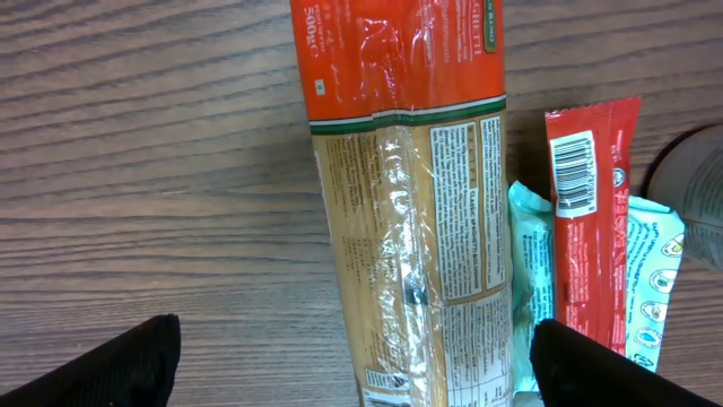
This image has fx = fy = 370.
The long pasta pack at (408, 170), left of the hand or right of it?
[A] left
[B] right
B

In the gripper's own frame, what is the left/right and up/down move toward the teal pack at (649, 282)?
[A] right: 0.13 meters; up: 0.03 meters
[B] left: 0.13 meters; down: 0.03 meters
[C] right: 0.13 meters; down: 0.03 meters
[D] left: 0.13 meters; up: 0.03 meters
C

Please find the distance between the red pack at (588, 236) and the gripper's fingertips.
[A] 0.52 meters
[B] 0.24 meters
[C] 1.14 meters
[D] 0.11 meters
D

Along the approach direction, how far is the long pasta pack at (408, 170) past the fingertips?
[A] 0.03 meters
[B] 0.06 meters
B

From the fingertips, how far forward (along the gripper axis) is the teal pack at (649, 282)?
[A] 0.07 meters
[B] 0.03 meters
A

